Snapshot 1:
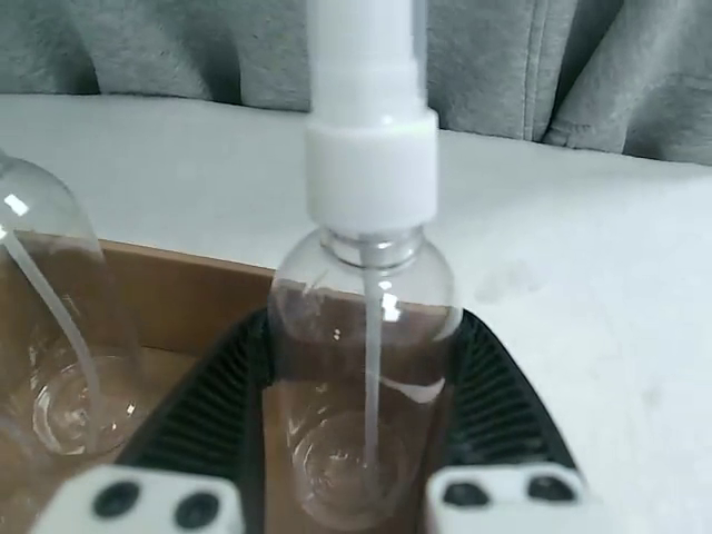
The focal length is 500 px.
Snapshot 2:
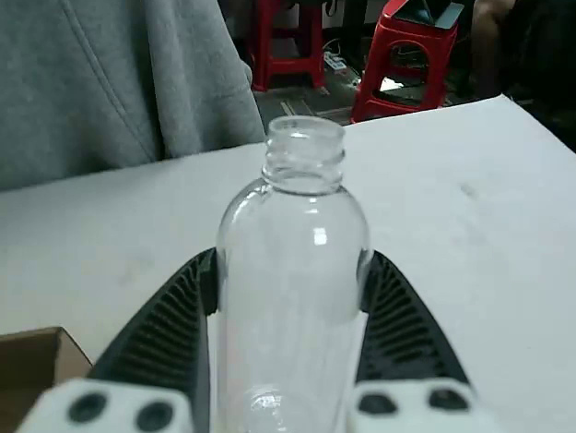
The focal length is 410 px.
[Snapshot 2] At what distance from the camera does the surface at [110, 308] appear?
11.7 inches
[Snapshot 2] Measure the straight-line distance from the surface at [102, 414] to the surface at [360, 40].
78.1 inches
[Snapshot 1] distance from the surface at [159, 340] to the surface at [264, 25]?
7.3 inches
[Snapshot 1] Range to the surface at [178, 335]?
7.1 inches
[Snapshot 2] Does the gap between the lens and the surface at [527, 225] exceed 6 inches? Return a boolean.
true
